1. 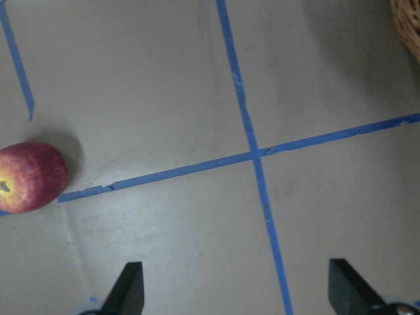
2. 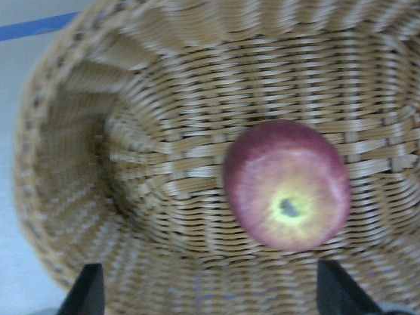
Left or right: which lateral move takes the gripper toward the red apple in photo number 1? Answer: left
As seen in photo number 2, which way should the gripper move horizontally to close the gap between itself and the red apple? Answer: right
